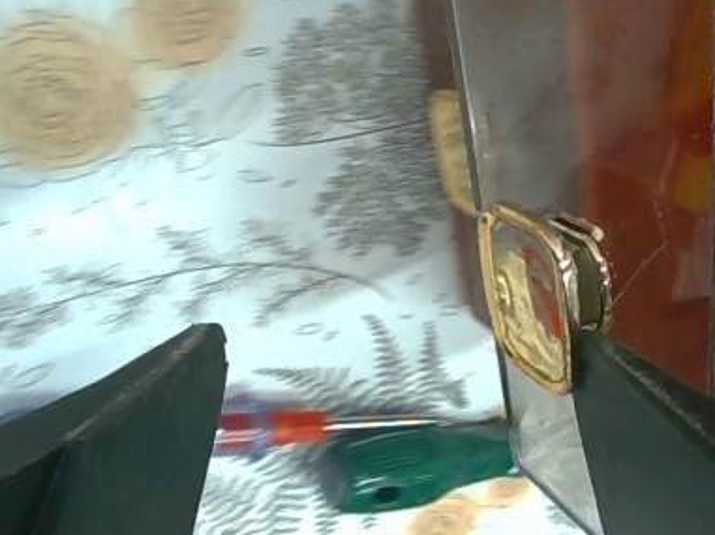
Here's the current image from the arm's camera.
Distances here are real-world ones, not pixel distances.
The distance separating point <336, 312> and point <107, 440> is roughly 166 millimeters.
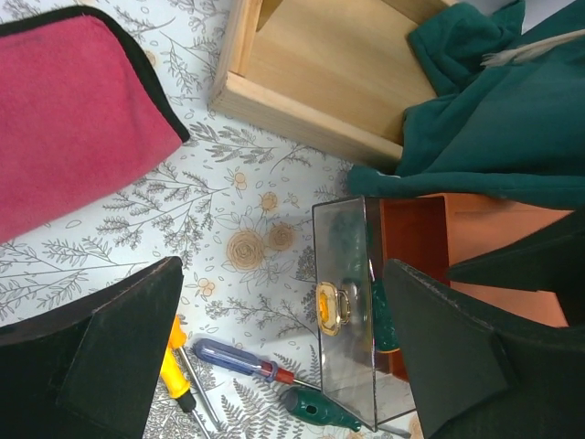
The distance separating point <345, 425> and point <242, 67> is roughly 365 millimeters.
